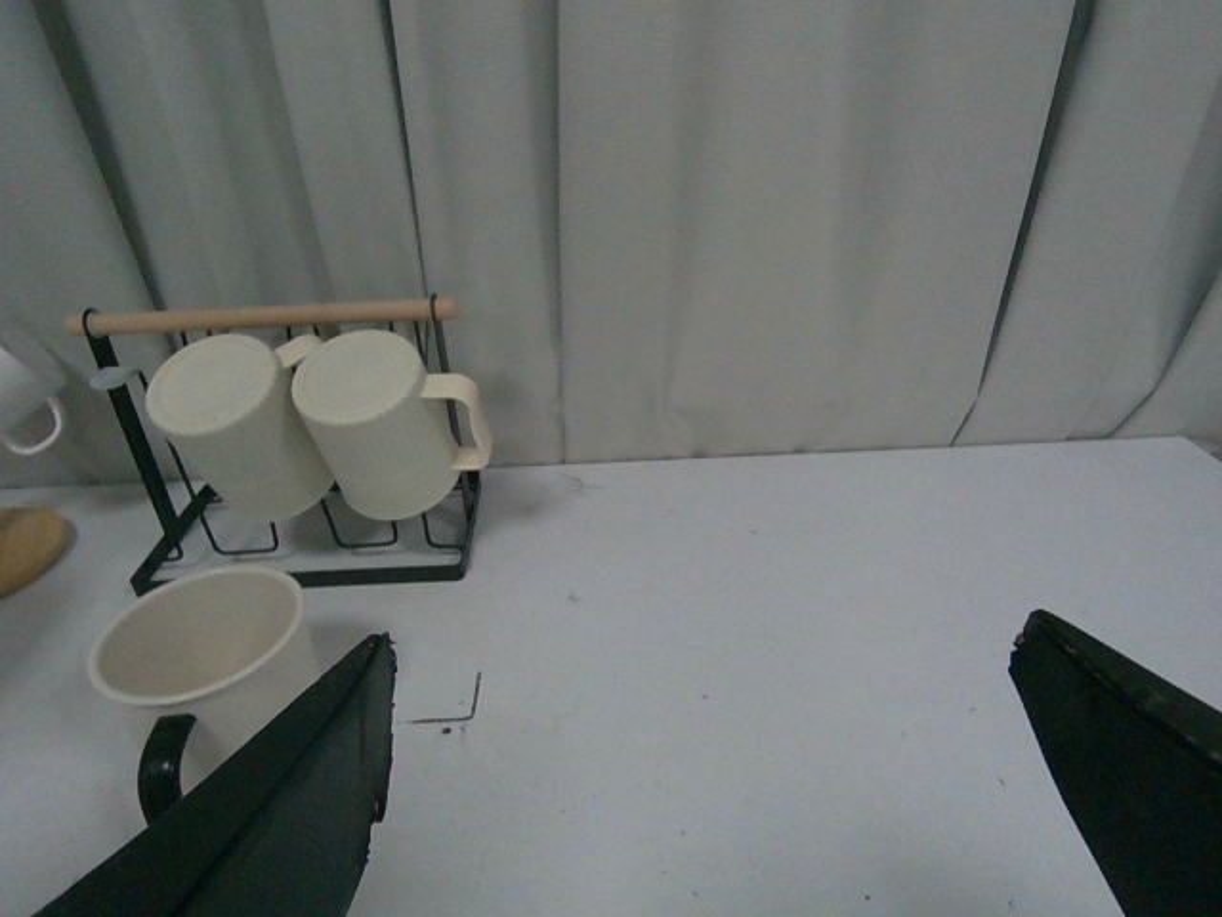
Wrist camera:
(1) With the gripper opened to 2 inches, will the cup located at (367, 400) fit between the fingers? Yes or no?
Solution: No
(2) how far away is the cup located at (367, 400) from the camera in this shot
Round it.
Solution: Approximately 17 inches
